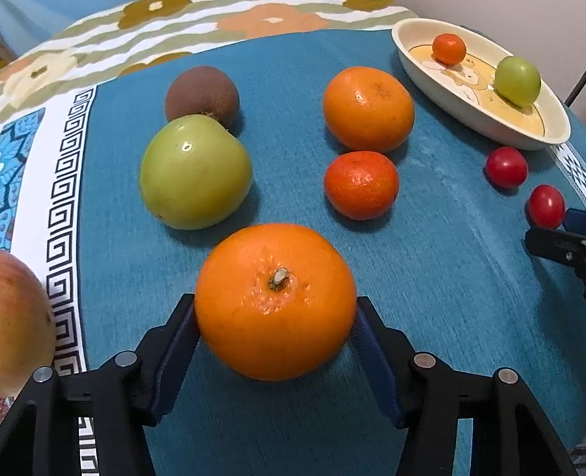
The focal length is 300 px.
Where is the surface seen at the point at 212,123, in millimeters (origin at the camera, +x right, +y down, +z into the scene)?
(-37, -52, 128)

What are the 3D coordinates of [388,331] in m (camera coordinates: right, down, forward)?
(0.032, 0.031, 0.093)

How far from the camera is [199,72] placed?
0.170m

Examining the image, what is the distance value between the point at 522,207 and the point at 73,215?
11.97 inches

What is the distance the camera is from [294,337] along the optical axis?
9.1 centimetres

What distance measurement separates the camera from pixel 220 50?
24.7 cm

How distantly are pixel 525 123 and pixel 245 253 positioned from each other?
0.291 meters

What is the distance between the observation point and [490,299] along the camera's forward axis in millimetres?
140

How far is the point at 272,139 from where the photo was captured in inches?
7.36

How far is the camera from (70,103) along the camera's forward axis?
211 millimetres

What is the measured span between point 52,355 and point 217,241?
0.356ft

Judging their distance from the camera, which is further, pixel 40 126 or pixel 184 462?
pixel 40 126

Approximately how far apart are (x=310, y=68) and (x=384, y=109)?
0.114 metres

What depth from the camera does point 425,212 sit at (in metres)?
0.165

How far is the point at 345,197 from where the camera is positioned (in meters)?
0.141

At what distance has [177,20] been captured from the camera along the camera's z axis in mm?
647

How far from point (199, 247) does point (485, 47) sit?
1.223 ft

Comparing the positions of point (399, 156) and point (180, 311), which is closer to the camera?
point (180, 311)

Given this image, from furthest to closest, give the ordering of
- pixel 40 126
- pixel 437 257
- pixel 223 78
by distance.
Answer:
pixel 40 126
pixel 223 78
pixel 437 257

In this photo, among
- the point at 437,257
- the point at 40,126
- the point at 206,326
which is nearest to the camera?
the point at 206,326

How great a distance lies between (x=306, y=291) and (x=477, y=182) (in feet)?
0.520

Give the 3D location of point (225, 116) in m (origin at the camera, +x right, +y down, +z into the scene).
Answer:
(-0.040, -0.072, 0.167)

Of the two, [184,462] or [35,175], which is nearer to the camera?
[184,462]
